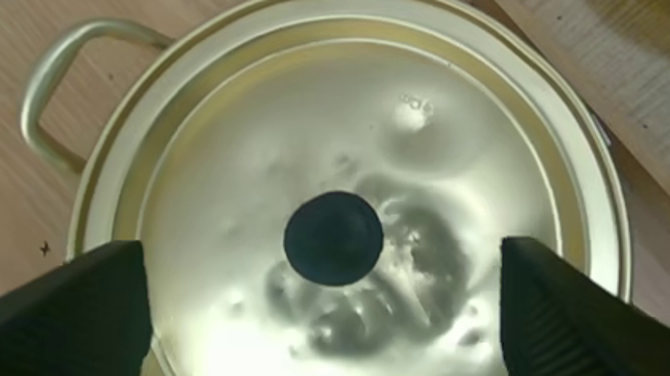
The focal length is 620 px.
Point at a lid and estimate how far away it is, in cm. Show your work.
Location: (322, 167)
Edges: (74, 239), (627, 239)
Span in pixels = 627 - 74 = 553 px
True span: about 17.0 cm
Distance = focal length * true span / span in pixels = 620 * 17.0 / 553 = 19.1 cm
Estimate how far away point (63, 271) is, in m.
0.10
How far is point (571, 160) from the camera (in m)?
0.19
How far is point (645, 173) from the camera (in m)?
0.24
